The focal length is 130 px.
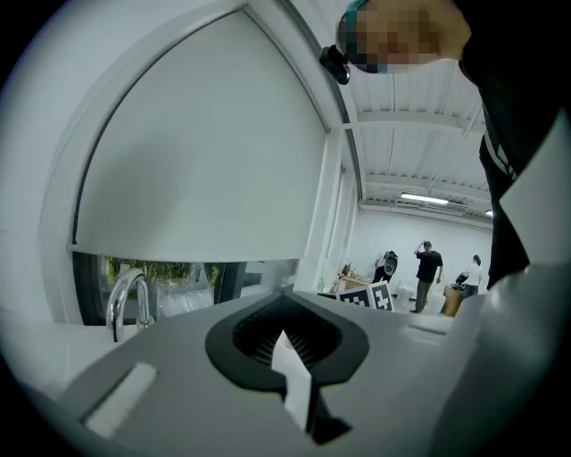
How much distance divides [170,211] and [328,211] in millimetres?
1306

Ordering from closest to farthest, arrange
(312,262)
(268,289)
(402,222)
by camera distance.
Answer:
(312,262) < (268,289) < (402,222)

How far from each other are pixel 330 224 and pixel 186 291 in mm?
1392

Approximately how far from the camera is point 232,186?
0.580 m

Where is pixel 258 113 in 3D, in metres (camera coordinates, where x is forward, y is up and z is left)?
(0.606, 0.612, 0.130)

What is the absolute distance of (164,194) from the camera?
36.1 cm

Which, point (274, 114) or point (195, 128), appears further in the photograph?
point (274, 114)

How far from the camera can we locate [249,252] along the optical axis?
73.0 centimetres

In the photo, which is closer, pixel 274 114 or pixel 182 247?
pixel 182 247

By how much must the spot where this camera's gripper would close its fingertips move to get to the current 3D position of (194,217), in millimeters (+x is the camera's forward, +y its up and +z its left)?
(352, 84, 345)

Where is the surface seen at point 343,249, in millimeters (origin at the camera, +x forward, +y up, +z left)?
(2884, -553, -1413)

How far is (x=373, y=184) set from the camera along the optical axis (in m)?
2.765

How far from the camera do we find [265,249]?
840mm

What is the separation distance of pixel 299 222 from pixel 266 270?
84.2cm

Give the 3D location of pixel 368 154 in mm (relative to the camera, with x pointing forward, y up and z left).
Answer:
(2126, 1341, -1633)

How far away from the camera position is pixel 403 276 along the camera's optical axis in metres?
2.949

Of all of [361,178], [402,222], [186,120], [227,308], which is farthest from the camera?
[402,222]

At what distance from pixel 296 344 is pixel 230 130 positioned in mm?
713

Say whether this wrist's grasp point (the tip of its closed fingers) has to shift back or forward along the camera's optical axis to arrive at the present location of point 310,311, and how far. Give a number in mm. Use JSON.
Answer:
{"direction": "back", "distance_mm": 34}

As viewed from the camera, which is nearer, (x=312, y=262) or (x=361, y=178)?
(x=312, y=262)

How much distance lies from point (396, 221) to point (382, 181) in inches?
62.64

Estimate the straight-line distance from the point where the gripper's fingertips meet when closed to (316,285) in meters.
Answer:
1.478

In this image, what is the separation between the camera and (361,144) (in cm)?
168.6

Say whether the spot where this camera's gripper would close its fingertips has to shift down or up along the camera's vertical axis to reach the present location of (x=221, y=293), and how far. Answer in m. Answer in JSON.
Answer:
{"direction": "down", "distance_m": 0.398}

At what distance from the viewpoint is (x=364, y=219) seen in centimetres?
375.3

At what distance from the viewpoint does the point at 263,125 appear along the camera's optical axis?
65.4 centimetres

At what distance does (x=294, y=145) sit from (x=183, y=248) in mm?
979
